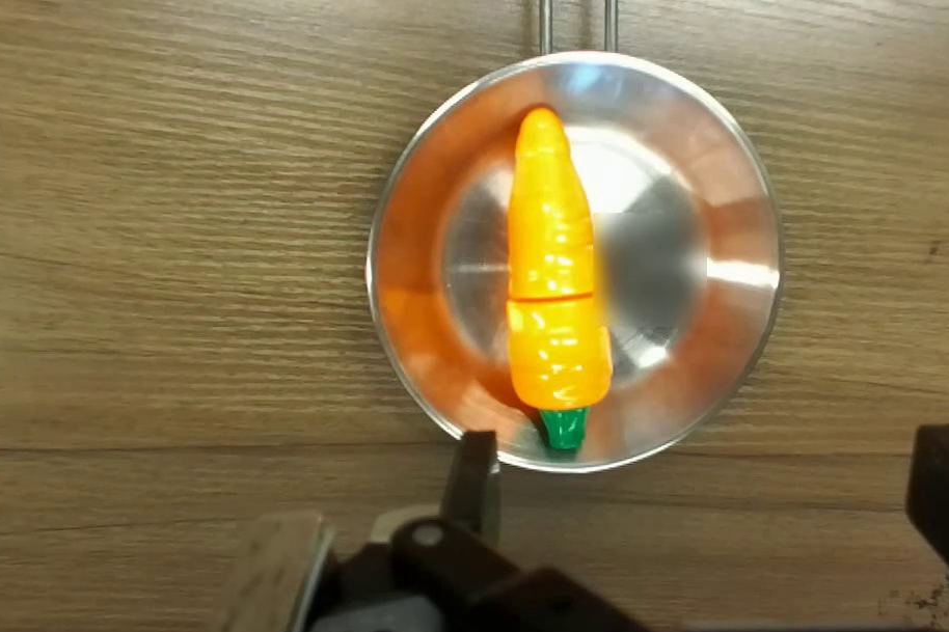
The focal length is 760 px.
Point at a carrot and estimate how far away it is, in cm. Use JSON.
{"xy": [552, 260], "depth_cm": 24.2}
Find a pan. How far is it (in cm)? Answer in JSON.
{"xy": [658, 260], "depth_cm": 27.9}
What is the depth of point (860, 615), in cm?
34.0
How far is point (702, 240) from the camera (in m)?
0.278
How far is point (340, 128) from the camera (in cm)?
25.4
